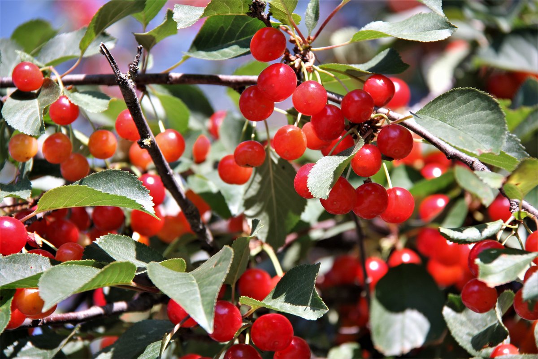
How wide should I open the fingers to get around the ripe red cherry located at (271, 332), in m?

0.020

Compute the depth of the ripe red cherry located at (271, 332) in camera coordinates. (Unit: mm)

330

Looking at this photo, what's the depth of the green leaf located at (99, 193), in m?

0.329

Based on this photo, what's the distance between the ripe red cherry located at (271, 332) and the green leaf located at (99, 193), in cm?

10.4

